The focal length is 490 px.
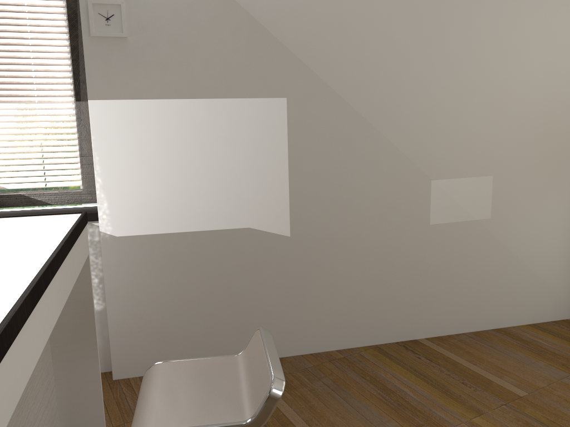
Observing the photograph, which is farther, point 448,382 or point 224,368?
point 448,382

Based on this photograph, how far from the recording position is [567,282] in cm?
369

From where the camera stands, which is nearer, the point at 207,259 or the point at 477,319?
the point at 207,259

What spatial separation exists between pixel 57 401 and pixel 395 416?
1692mm

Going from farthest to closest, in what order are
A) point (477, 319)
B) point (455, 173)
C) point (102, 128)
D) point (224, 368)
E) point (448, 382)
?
1. point (477, 319)
2. point (455, 173)
3. point (448, 382)
4. point (102, 128)
5. point (224, 368)

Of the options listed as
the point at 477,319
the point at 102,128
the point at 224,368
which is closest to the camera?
the point at 224,368

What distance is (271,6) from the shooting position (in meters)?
2.78

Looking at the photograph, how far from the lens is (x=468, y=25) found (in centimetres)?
309

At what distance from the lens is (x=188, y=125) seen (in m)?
2.79

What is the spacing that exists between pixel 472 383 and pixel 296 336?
109 cm

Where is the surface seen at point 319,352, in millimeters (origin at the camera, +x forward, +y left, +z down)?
(3274, -227, 925)

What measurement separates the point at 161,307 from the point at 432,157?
1950mm

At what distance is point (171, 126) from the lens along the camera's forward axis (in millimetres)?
2767

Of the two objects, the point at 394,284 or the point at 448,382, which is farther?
the point at 394,284

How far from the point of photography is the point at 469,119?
322cm

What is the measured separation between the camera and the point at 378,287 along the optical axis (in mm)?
3297

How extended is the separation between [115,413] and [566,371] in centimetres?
265

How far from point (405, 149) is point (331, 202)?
587mm

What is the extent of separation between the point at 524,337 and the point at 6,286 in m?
3.31

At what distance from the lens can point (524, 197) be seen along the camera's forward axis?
136 inches

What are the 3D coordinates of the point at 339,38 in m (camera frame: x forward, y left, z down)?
(2.91, -0.32, -1.03)

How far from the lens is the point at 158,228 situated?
286 centimetres

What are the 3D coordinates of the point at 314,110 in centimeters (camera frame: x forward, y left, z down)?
(295, -18, -61)
